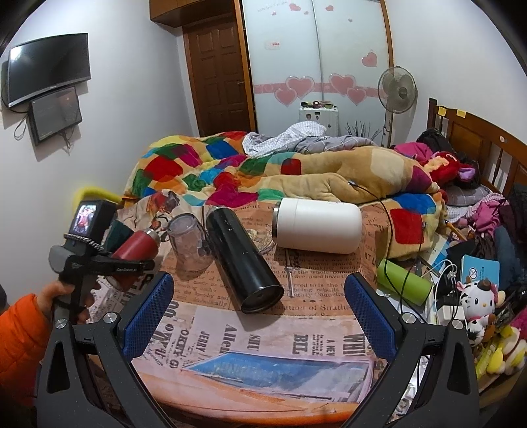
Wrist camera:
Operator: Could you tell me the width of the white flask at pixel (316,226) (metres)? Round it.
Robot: My estimate is 0.08 metres.
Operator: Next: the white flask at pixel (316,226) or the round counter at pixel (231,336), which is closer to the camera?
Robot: Should be the round counter.
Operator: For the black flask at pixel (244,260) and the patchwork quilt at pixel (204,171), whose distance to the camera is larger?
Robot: The patchwork quilt is the farther one.
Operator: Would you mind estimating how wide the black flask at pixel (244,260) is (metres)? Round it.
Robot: Just about 0.07 metres.
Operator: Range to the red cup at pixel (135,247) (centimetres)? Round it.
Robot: The red cup at pixel (135,247) sits about 30 centimetres away.
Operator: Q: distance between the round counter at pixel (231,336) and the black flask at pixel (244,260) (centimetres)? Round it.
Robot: Looks like 11 centimetres.
